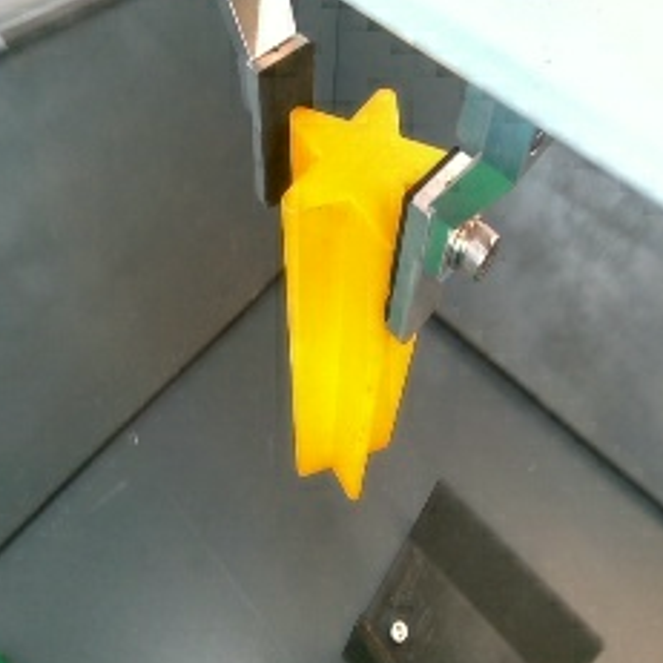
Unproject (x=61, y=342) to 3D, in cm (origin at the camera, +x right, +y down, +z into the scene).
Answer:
(-19.8, 0.6, 32.0)

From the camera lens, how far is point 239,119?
40.5 cm

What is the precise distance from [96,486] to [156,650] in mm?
104

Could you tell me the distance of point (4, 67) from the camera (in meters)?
0.296

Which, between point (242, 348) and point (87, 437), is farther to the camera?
point (242, 348)

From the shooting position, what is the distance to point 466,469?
365 mm

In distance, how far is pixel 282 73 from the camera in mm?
140

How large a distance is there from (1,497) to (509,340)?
0.405 metres

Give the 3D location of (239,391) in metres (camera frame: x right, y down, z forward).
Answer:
(-0.078, 0.039, 0.381)

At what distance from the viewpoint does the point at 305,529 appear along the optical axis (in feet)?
1.088

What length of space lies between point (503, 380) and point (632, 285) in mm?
112

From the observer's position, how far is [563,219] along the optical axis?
1.220 feet

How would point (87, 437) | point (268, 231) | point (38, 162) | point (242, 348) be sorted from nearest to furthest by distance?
point (38, 162), point (87, 437), point (242, 348), point (268, 231)

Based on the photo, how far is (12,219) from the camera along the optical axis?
0.300 m

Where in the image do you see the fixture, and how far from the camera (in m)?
[475,624], 0.305 m

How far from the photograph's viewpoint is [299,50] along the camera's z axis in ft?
0.461

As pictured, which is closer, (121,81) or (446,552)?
(446,552)

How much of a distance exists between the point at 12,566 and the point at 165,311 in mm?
173
